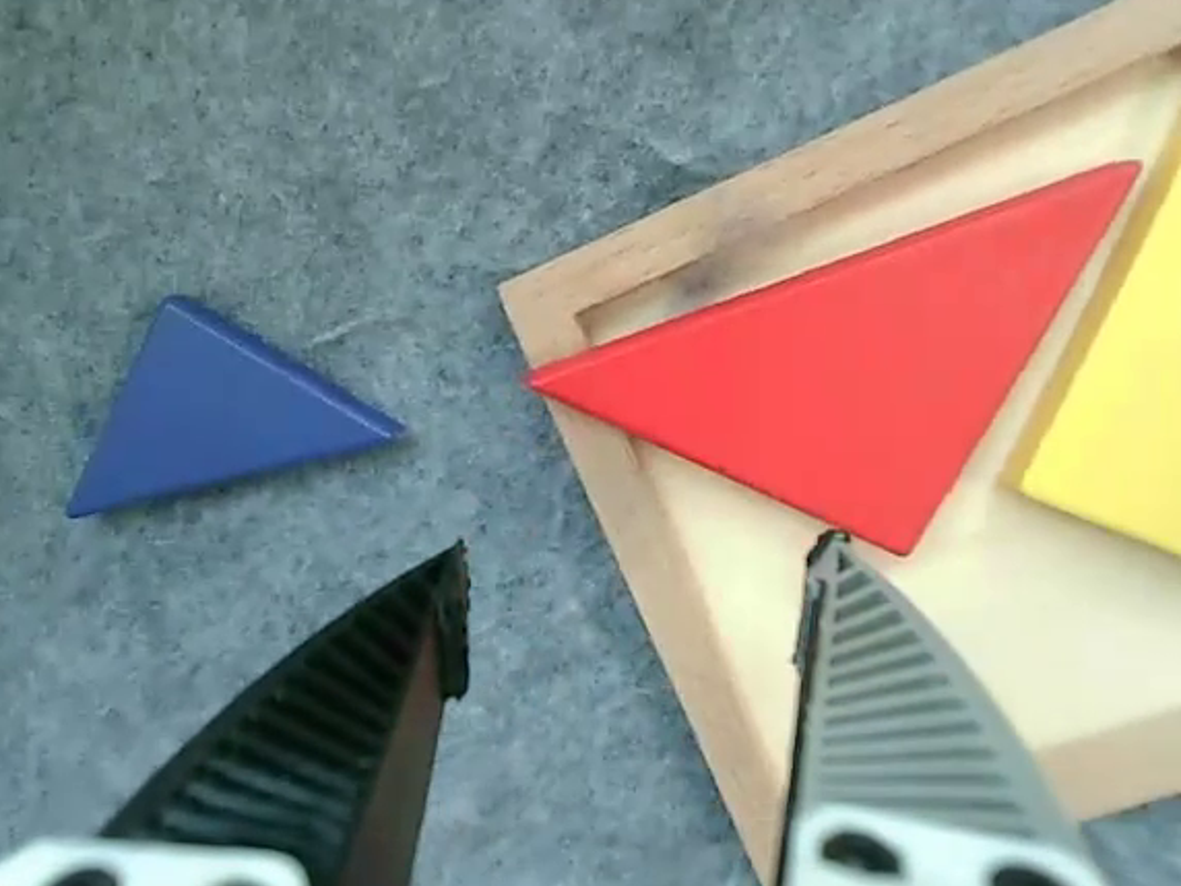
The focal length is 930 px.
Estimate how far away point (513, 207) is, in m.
0.160
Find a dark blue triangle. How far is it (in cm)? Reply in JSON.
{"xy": [211, 407], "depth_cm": 16.4}
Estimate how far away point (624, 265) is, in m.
0.150
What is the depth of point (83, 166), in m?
0.171
